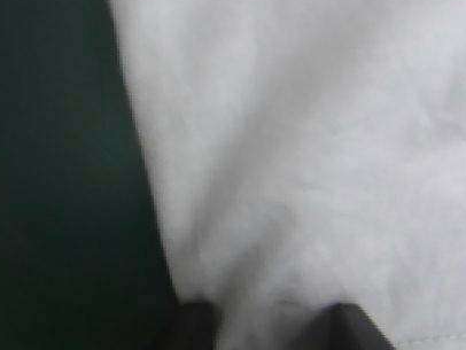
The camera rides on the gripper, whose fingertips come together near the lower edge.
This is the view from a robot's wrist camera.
To aim at the T-shirt at (381, 119), where should the TCP go, across and up or down in inches? A rough figure will do.
Aiming the tool tip at the T-shirt at (381, 119) without moving forward requires 1 in right and 2 in up.
